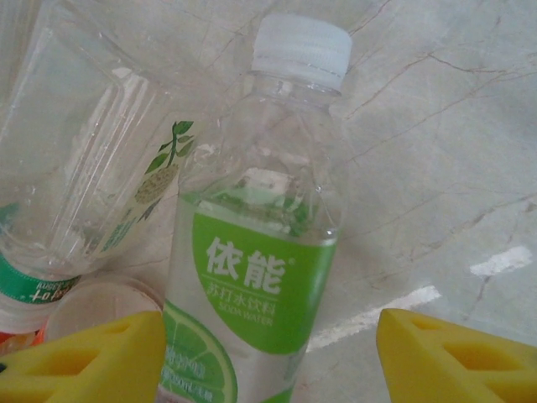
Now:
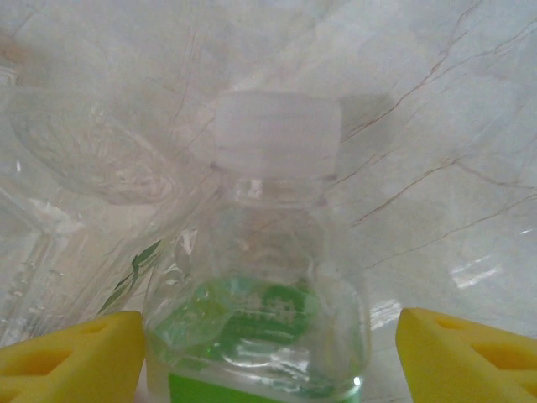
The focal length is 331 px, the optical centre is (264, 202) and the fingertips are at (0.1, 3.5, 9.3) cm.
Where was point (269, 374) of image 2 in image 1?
[266, 216]
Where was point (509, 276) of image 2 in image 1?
[480, 152]
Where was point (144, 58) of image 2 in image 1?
out of view
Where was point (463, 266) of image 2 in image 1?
[440, 147]
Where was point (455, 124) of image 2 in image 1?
[427, 22]
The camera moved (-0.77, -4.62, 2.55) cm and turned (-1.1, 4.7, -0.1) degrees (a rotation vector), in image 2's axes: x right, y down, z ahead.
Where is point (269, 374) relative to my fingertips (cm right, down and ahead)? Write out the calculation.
In image 1: (266, 216)
Lens distortion: small
With the camera's turn undone = (266, 216) rotated by (1.1, -4.7, 0.1) degrees = (239, 210)
Parallax in y = 210 - 374 = -164 px
Pixels from centre = 210 - 202 = 8 px
Depth = (focal length * move down - pixels from centre * move ahead) / parallax = (331 * (-4.62) - 8 * 2.55) / (-164) = (-1529.22 - 20.4) / (-164) = -1549.62 / (-164) = 9.4 cm
Right of the camera = (x - centre x) * depth / focal length = (269 - 264) * 9.4 / 331 = 0.1 cm
Down from the camera = (y - centre y) * depth / focal length = (374 - 202) * 9.4 / 331 = 4.9 cm
Offset = (right, down, depth) - fingertips = (0.1, 4.9, 9.4) - (0.1, 3.5, 9.3) = (0.0, 1.4, 0.1) cm
Is that point where the fingertips would close? maybe
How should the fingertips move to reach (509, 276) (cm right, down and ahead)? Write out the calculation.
In image 1: (480, 152)
Lens distortion: small
With the camera's turn undone = (480, 152) rotated by (1.1, -4.7, 0.1) degrees = (444, 148)
Parallax in y = 148 - 276 = -128 px
Pixels from centre = 148 - 202 = -54 px
Depth = (focal length * move down - pixels from centre * move ahead) / parallax = (331 * (-4.62) - (-54) * 2.55) / (-128) = (-1529.22 - (-137.7)) / (-128) = -1391.52 / (-128) = 10.9 cm
Right of the camera = (x - centre x) * depth / focal length = (509 - 264) * 10.9 / 331 = 8.1 cm
Down from the camera = (y - centre y) * depth / focal length = (276 - 202) * 10.9 / 331 = 2.4 cm
Offset = (right, down, depth) - fingertips = (8.1, 2.4, 10.9) - (0.1, 3.5, 9.3) = (8.0, -1.1, 1.6) cm
Is that point where the fingertips would close? no
